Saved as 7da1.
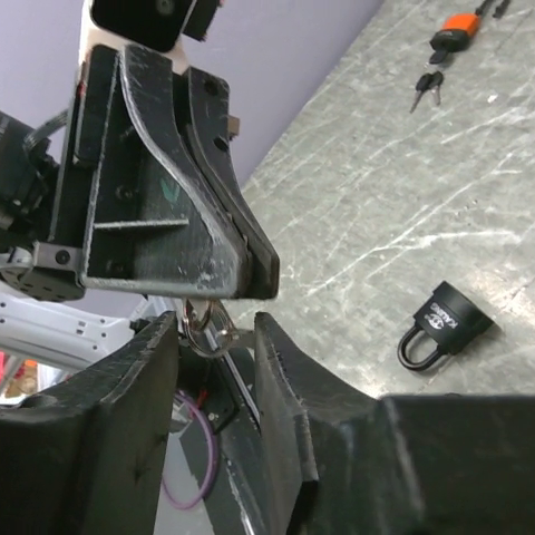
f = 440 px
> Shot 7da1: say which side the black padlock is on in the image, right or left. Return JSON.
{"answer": "right"}
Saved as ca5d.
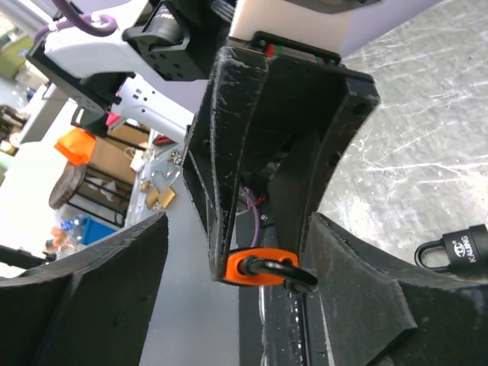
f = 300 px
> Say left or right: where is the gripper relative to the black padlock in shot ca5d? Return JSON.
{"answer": "left"}
